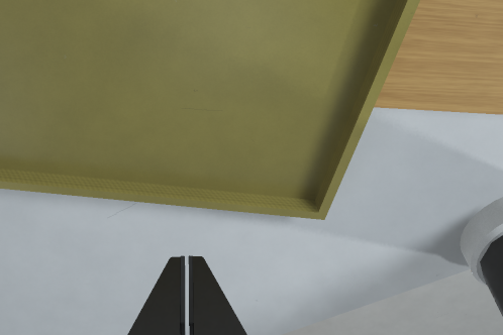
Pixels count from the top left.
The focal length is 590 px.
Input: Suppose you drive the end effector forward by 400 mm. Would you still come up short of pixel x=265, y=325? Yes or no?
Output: No
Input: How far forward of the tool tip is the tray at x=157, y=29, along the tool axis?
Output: About 182 mm
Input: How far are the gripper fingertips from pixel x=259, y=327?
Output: About 374 mm
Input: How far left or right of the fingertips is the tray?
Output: 16 mm left
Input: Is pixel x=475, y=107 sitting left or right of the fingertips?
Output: Right
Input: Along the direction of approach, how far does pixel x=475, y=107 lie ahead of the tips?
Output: About 188 mm
